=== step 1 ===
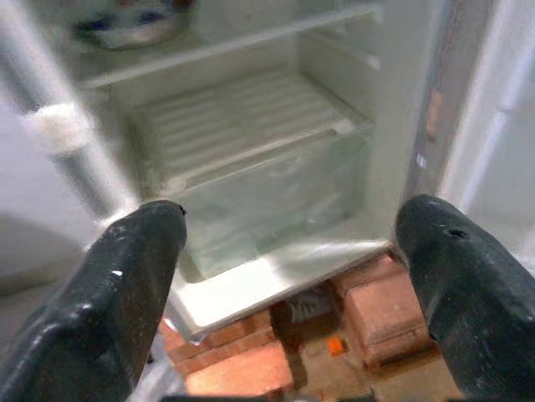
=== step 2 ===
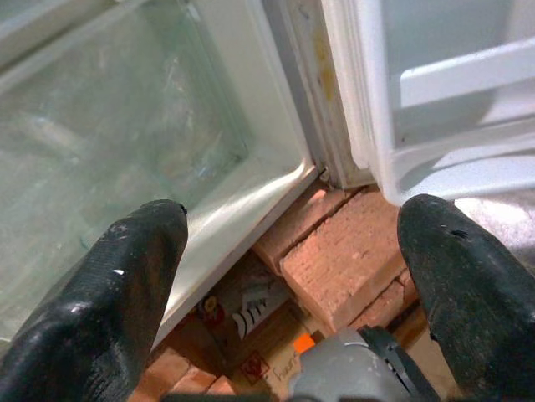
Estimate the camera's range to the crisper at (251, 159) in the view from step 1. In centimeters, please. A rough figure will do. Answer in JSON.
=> {"answer_cm": 51}
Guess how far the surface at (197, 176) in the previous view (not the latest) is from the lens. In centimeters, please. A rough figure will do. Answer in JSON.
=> {"answer_cm": 50}
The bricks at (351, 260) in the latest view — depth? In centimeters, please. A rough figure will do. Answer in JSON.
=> {"answer_cm": 39}
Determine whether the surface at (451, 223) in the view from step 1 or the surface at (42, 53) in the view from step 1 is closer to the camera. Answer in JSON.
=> {"answer": "surface at (451, 223) in the view from step 1"}
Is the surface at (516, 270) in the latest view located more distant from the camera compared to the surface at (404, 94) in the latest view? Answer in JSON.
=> {"answer": false}
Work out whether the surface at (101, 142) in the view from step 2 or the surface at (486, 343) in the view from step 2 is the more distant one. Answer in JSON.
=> {"answer": "surface at (101, 142) in the view from step 2"}
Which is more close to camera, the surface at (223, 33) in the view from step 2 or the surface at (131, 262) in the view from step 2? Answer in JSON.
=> {"answer": "surface at (131, 262) in the view from step 2"}
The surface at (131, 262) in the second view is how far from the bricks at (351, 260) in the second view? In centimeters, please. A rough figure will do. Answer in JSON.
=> {"answer_cm": 35}
